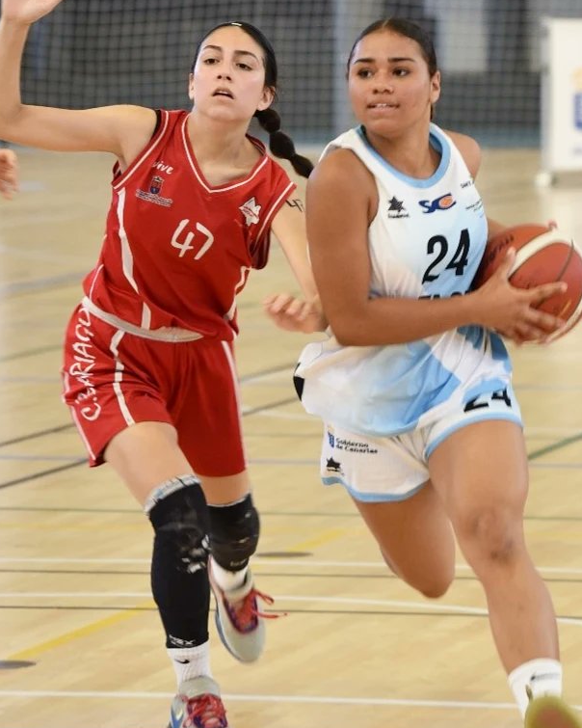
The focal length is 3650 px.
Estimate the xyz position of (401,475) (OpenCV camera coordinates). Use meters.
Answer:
(0.23, 0.23, 7.56)

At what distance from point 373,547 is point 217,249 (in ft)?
10.2

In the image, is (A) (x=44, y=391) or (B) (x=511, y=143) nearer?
(A) (x=44, y=391)

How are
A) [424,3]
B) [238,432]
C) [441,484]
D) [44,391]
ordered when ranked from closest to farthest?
1. [441,484]
2. [238,432]
3. [44,391]
4. [424,3]

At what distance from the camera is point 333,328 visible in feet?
24.1

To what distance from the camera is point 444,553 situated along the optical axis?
7948 millimetres

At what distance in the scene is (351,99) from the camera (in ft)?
25.2

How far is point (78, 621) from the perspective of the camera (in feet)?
31.6

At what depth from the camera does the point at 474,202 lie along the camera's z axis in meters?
7.59

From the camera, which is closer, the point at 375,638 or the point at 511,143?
the point at 375,638

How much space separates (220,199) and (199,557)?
102 cm

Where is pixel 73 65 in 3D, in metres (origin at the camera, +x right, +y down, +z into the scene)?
(-2.61, -3.58, 43.77)

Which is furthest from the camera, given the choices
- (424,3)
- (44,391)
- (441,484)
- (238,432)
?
(424,3)

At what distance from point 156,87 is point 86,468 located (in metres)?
31.0

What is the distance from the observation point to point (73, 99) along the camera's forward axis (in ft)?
144

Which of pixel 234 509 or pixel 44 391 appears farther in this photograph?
pixel 44 391

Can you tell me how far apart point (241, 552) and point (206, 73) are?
4.10ft

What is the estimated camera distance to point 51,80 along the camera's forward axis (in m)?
43.5

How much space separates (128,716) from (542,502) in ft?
14.1

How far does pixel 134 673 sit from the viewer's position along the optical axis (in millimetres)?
8778

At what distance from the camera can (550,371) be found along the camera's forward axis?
17257 millimetres

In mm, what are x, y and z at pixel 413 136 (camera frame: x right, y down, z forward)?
(255, -472, 7563)

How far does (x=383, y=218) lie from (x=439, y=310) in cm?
27
